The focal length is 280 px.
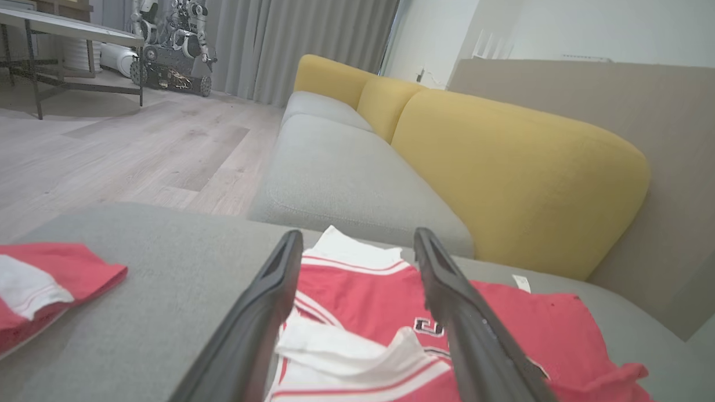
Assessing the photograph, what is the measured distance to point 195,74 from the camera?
9.135 ft

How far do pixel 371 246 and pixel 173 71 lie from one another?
308.2 cm

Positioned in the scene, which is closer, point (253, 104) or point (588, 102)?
point (588, 102)

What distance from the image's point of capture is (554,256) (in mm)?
678

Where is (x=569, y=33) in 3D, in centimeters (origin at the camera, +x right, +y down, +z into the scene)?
(99.6, -79.0, 131.9)

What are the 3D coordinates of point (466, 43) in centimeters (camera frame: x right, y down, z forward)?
(65.5, -95.1, 172.8)

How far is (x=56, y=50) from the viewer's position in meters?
2.295

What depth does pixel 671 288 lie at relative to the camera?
60.1 centimetres

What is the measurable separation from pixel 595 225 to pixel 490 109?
0.469 meters

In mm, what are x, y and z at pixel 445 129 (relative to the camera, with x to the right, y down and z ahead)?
(337, -275, 1097)

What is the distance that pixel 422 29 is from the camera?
7.977ft

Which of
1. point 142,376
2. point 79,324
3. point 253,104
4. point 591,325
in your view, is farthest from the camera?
point 253,104

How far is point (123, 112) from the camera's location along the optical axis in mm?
1767

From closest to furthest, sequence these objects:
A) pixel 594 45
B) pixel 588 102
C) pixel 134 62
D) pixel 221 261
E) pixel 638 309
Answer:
pixel 221 261 → pixel 638 309 → pixel 588 102 → pixel 594 45 → pixel 134 62

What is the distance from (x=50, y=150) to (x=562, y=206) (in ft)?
5.950

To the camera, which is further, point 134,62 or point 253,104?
point 253,104

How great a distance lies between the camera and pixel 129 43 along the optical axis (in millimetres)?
1598

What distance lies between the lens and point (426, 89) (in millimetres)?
1611

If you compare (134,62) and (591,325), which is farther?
(134,62)

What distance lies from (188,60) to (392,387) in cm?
335.4

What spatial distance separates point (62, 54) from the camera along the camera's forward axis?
2.303 metres

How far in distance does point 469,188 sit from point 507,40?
1388mm

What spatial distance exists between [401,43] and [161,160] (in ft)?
8.199
